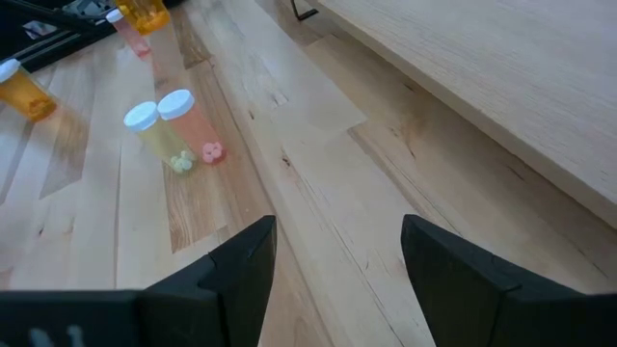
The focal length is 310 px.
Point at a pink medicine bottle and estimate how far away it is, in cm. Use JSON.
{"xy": [178, 110], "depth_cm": 22.3}
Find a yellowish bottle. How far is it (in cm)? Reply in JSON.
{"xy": [24, 94], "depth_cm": 41.3}
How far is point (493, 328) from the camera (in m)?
0.060
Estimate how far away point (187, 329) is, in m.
0.047
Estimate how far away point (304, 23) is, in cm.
38.7
